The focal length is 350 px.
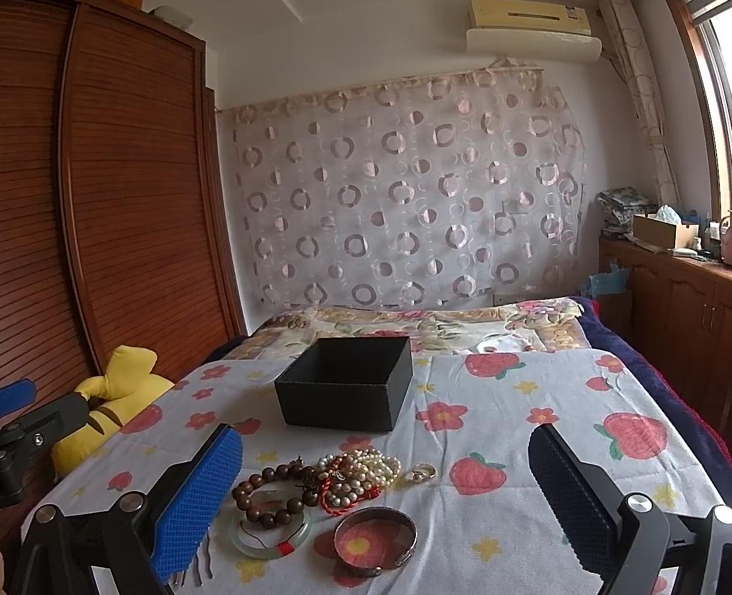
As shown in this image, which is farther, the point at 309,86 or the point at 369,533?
the point at 309,86

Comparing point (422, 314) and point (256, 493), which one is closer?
point (256, 493)

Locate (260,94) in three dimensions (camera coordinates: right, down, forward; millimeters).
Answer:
(-747, -1429, 2115)

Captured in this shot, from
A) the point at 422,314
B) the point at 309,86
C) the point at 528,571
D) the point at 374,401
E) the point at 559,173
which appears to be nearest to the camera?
the point at 528,571

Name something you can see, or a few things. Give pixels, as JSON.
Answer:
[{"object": "small gold ring", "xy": [423, 471]}, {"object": "red cord", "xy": [373, 493]}]

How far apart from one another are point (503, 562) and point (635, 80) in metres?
2.405

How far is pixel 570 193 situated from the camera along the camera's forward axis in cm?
187.8

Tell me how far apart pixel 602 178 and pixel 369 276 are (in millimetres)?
1693

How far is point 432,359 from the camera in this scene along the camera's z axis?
49.2 cm

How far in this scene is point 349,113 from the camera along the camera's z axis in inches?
80.40

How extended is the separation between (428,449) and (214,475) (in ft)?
0.860

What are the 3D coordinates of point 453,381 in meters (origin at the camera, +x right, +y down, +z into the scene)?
(0.109, 0.105, 0.426)

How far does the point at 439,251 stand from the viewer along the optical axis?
216.6 centimetres

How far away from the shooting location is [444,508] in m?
0.233

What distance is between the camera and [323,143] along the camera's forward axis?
212.0cm

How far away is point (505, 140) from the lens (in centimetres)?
189.5

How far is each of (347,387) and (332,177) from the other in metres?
2.028

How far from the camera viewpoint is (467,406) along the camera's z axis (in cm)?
36.9
